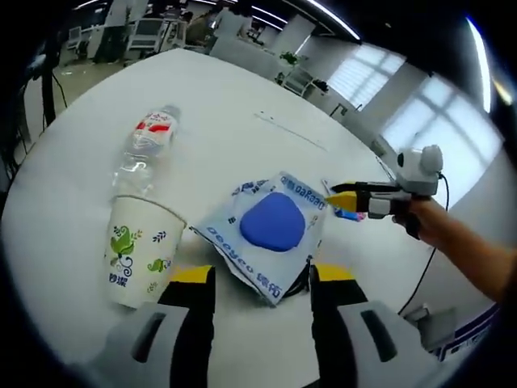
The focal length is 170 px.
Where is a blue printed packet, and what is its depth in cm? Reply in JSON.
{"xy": [270, 271], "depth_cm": 15.6}
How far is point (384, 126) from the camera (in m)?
2.178
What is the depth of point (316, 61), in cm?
406.3
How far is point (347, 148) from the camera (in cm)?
76.9
